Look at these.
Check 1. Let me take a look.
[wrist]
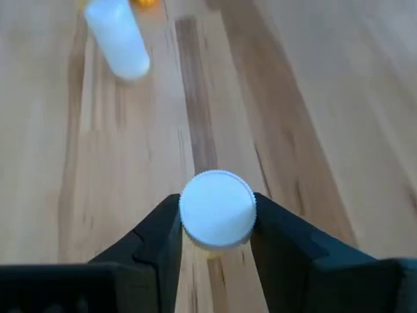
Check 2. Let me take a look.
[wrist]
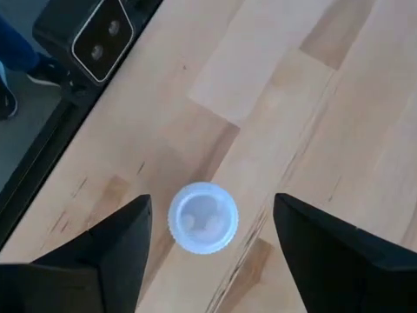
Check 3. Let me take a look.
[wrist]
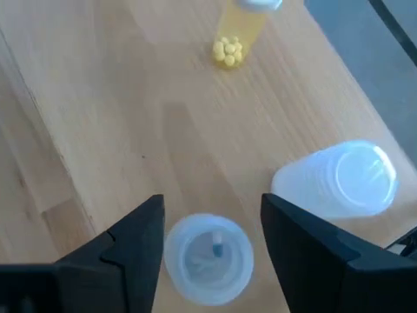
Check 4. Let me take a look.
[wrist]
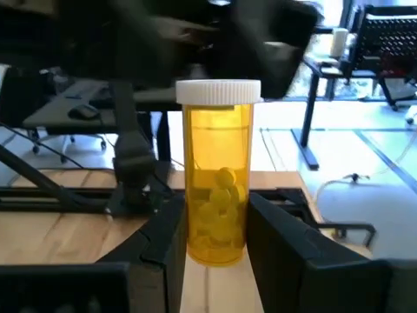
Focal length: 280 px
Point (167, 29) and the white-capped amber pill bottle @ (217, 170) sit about 3.2 inches from each other.
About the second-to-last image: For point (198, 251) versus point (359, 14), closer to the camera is point (198, 251).
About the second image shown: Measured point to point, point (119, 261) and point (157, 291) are 4.7 inches apart.
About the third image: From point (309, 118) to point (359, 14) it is 65.4 inches.
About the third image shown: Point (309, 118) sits 7.5 inches from the camera.
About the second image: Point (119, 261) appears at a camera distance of 2.7 inches.
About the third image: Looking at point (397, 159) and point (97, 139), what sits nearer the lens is point (97, 139).
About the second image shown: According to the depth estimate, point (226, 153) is 7.4 inches from the camera.
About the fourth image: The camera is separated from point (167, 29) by 5.2 inches.
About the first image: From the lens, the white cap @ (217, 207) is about 3.7 inches away.
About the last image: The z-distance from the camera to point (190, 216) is 3.8 inches.
